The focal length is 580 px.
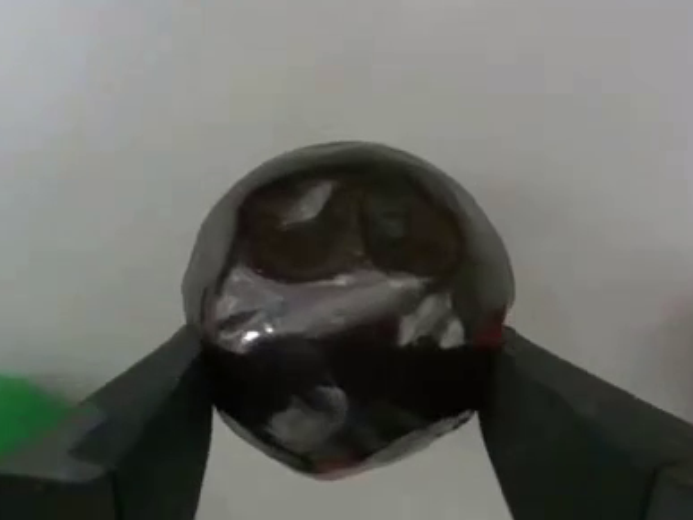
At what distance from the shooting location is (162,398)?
73mm

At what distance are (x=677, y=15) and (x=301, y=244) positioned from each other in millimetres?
105

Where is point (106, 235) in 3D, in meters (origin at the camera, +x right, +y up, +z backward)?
(-0.067, 0.007, -0.156)

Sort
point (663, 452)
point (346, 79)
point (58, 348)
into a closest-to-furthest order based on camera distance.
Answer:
1. point (663, 452)
2. point (346, 79)
3. point (58, 348)

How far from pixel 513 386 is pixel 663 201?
0.084 m

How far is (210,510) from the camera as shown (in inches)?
7.31

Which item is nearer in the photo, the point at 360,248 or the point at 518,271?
the point at 360,248

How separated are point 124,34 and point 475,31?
85 mm

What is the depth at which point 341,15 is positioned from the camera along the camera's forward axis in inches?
5.34

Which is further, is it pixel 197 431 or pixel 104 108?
pixel 104 108

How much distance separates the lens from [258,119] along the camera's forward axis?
0.144 meters

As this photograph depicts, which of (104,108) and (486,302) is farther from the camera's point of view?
(104,108)

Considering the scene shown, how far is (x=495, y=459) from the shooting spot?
0.097 metres

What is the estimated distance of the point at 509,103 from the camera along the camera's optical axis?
0.141 metres

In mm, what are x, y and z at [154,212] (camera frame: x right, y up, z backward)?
(-52, 13, -153)

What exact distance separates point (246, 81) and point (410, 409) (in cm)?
9.1

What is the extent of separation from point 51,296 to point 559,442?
5.61 inches

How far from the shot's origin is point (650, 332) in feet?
0.520

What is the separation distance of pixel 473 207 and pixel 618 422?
0.136ft

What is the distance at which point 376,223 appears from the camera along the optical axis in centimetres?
9.0

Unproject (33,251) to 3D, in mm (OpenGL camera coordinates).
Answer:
(-90, 2, -159)

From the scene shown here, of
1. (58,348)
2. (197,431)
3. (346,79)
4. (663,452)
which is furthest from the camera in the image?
(58,348)

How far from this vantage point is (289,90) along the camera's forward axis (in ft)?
0.465
